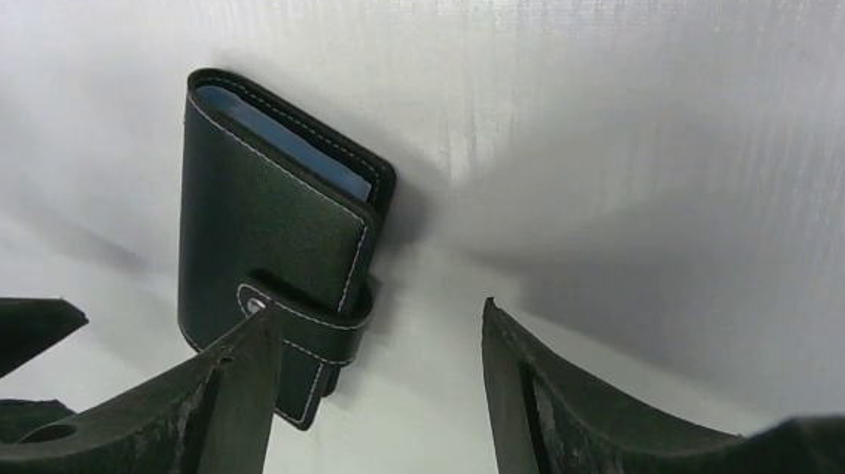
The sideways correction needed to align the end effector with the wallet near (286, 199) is 1.0 inches left.
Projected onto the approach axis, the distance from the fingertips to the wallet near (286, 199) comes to 1.2 inches.
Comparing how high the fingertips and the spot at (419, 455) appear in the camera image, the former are higher.
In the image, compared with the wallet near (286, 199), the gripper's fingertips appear lower.
